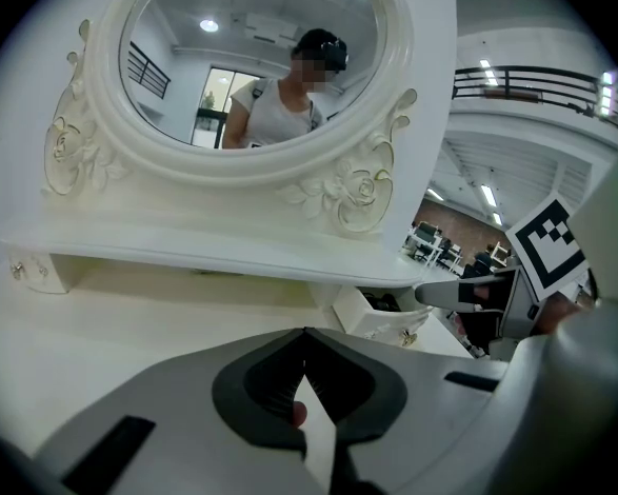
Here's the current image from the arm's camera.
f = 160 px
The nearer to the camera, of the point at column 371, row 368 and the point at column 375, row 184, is the point at column 371, row 368.
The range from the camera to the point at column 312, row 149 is 0.200 metres.
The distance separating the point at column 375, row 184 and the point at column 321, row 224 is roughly 0.128 metres.
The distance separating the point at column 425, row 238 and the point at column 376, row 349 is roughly 4.607 metres.
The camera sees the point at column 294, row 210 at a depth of 0.252 metres.
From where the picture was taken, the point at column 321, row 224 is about 0.278 metres away.
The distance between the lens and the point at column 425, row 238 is 3.594 metres.
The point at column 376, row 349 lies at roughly 0.075 metres from the camera.
